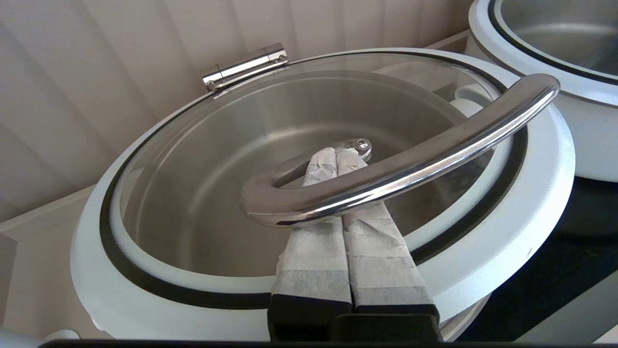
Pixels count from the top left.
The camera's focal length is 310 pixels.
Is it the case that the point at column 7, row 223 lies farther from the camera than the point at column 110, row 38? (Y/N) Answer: Y
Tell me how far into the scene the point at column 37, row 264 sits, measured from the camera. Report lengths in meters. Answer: 0.389 m
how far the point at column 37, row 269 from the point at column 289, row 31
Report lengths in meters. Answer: 0.452 m
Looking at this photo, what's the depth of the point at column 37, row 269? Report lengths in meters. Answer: 0.384 m
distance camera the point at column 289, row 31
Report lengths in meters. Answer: 0.451 m
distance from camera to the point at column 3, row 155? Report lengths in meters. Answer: 0.380 m
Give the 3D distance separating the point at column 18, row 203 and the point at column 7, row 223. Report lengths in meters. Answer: 0.029 m
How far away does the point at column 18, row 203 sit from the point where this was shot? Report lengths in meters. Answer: 0.421 m
